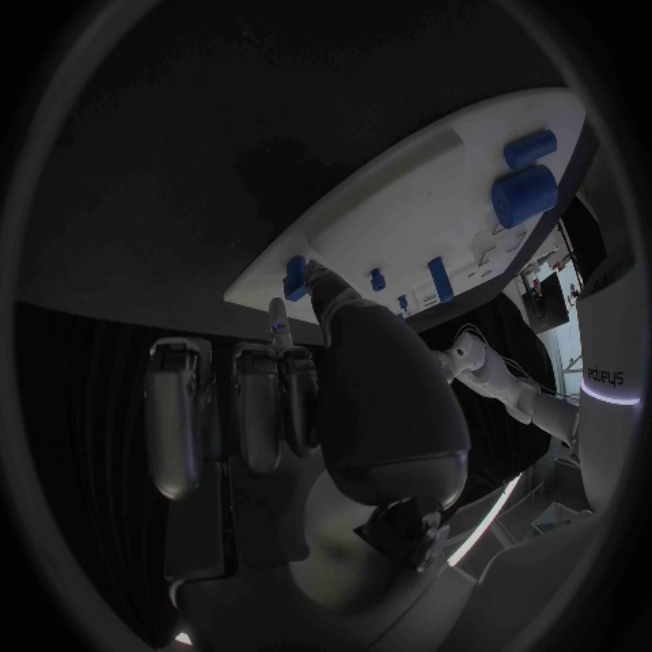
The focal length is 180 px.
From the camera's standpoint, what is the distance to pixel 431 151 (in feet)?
0.237

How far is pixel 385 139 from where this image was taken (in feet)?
0.262

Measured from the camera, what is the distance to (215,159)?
70mm

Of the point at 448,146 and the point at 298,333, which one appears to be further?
the point at 298,333

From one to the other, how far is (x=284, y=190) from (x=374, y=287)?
0.337 feet

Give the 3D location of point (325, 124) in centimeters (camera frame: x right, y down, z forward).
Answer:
(0.2, -8.1, 7.1)

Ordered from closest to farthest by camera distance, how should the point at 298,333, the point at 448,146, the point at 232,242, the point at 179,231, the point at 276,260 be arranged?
1. the point at 448,146
2. the point at 179,231
3. the point at 232,242
4. the point at 276,260
5. the point at 298,333

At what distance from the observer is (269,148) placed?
0.075 metres

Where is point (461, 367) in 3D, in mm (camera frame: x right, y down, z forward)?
(365, 90, 392)

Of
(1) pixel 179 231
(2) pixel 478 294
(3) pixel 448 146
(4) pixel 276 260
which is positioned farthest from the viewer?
(2) pixel 478 294

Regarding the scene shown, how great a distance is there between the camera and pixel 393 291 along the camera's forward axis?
26.2 centimetres

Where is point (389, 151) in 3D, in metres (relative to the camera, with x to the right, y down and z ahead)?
(0.039, -0.082, 0.084)

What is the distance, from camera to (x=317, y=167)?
0.091 m

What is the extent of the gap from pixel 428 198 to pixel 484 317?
1.512 metres

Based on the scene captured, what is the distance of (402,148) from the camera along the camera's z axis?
0.260 feet

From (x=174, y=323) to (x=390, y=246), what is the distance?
0.264 m

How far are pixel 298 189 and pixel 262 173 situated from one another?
0.024 metres

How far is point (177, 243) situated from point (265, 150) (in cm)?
8.6

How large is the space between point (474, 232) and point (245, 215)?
23.7 cm

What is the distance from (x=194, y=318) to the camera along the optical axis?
0.660 feet

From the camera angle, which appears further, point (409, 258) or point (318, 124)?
point (409, 258)

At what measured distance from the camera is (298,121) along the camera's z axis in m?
0.067

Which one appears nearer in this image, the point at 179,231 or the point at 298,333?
the point at 179,231
